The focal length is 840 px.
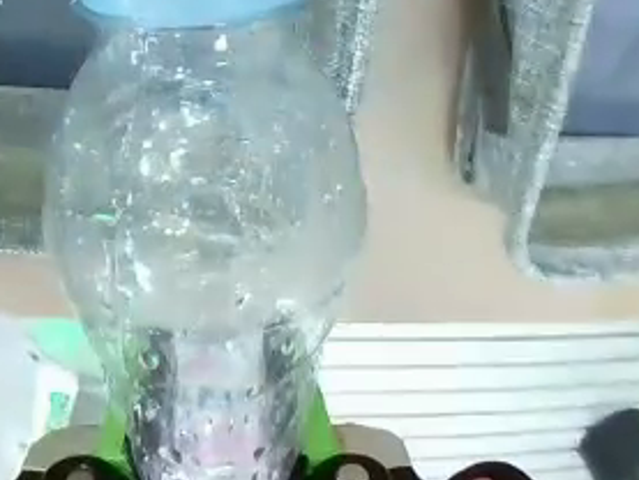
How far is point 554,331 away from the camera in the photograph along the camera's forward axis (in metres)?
0.698

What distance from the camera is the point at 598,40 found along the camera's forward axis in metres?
0.372

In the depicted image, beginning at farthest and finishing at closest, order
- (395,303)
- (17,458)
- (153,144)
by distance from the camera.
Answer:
1. (17,458)
2. (395,303)
3. (153,144)

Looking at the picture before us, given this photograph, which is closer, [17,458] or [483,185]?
[483,185]

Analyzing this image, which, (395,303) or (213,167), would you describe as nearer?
(213,167)

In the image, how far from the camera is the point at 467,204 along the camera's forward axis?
0.422 metres

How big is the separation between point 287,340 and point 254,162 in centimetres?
2.3

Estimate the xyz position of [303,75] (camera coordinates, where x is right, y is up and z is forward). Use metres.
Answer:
(-0.002, 0.021, 0.103)

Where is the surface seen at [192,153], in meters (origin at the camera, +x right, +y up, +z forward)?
(-0.014, 0.010, 0.094)

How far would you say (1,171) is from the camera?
343 mm

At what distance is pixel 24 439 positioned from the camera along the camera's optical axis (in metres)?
0.550

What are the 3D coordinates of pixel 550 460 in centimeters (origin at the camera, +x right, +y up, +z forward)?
(23.9, -22.4, 81.6)

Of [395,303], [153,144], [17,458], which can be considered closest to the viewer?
[153,144]

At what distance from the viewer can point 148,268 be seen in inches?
3.76

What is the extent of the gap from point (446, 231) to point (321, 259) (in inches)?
13.14

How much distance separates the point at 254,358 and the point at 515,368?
648 mm

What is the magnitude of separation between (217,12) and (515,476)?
7.4 centimetres

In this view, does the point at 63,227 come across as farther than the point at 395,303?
No

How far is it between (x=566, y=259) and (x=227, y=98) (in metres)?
0.287

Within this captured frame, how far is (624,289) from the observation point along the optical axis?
480 millimetres

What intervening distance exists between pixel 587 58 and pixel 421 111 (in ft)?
0.276

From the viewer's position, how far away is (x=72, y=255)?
0.099 m

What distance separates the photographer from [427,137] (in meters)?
0.394
